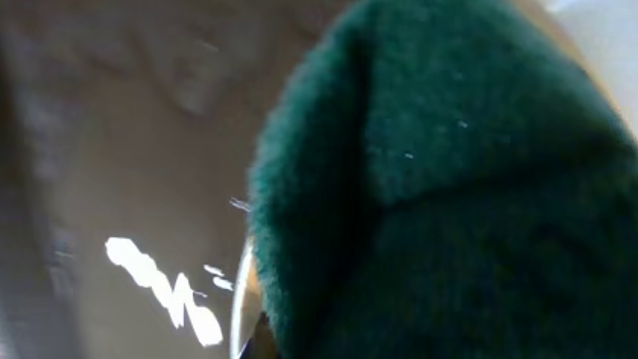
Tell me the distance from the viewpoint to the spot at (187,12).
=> about 10.1cm
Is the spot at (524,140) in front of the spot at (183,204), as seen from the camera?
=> yes
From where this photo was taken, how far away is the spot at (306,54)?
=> about 9.5cm
